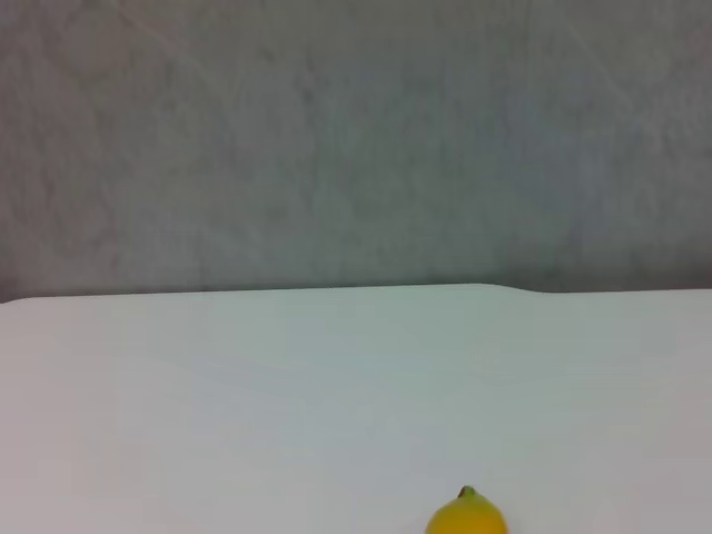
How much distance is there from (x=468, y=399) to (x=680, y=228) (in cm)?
25.1

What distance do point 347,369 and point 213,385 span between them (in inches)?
3.19

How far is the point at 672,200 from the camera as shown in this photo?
505mm

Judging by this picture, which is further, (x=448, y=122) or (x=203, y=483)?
(x=448, y=122)

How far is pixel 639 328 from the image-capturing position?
449mm

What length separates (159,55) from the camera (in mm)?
465

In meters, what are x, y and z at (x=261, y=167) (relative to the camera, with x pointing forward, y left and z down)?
(0.496, 0.063, -0.075)

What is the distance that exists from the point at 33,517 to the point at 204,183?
264mm

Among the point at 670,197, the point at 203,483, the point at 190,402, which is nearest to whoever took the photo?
the point at 203,483

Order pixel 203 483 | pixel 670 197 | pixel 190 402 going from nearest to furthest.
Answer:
pixel 203 483, pixel 190 402, pixel 670 197

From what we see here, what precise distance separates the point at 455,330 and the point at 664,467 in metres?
0.166

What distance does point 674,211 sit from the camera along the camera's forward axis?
509 millimetres

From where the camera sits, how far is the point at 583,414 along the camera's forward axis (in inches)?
14.23

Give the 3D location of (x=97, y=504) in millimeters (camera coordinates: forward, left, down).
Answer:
(313, 115, 107)

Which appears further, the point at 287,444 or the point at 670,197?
the point at 670,197

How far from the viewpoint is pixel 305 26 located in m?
0.456

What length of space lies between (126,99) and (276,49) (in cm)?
11.1

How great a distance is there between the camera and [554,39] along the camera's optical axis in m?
0.458

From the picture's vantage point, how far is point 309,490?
0.314 meters

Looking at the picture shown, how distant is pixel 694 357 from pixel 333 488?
24.1cm

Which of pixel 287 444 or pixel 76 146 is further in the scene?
pixel 76 146

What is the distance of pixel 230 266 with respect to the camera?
53.0 cm

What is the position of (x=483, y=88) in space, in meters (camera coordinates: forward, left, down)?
(0.471, -0.093, -0.126)
